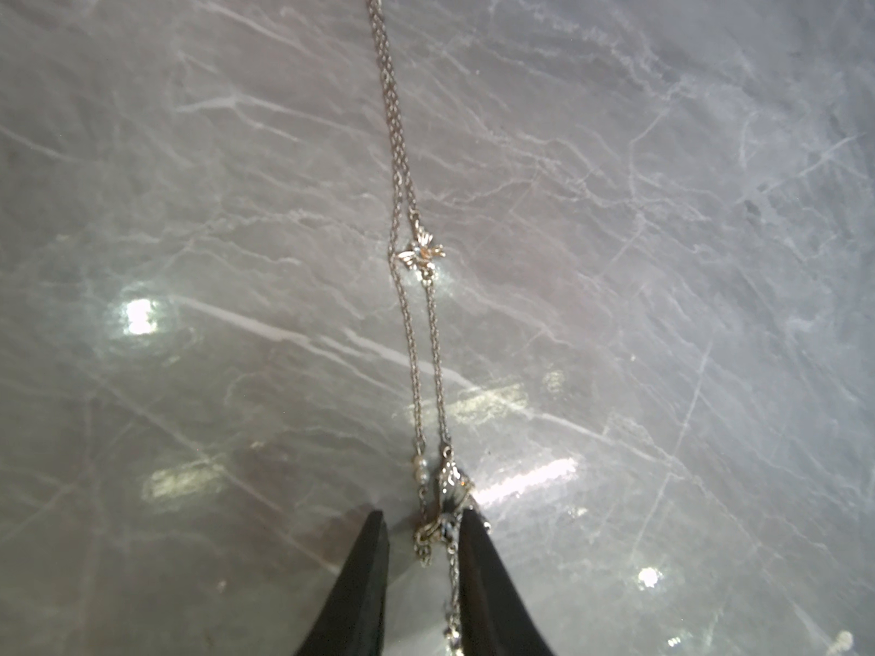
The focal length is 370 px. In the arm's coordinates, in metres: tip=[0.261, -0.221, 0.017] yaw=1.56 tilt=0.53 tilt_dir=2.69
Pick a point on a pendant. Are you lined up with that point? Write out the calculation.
Pendant: at (452, 482)
Going straight down, the gripper lands at: (421, 521)
Offset right in the image ~ 0.009 m
Offset up in the image ~ 0.009 m
Image right, in the arm's axes = (cos(yaw), sin(yaw)) = (cos(1.56), sin(1.56)) = (0.011, 1.000)
Image up, in the arm's axes = (-sin(yaw), cos(yaw)) = (-1.000, 0.011)
Move = offset right * image right + offset up * image up = 0.009 * (0.011, 1.000) + 0.009 * (-1.000, 0.011) = (-0.009, 0.009) m
Target = tip + move = (0.261, -0.221) + (-0.009, 0.009) = (0.252, -0.212) m
Length of the move = sqrt((-0.009)**2 + 0.009**2) = 0.013 m
Lined up (within 0.02 m)? 0.013 < 0.02, so yes
